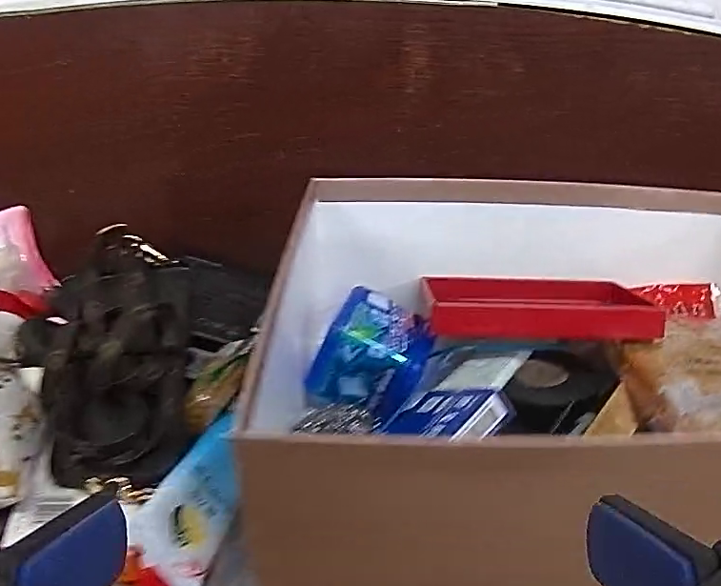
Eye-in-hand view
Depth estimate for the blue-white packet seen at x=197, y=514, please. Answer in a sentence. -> It's roughly 30.7 cm from the lens.
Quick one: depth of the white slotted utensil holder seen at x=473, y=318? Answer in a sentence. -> This photo doesn't show any white slotted utensil holder.
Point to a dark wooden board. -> x=390, y=111
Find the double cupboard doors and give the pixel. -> I'd need a view that shows the double cupboard doors, and this one doesn't.
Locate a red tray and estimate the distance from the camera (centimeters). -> x=541, y=307, 37.9 cm
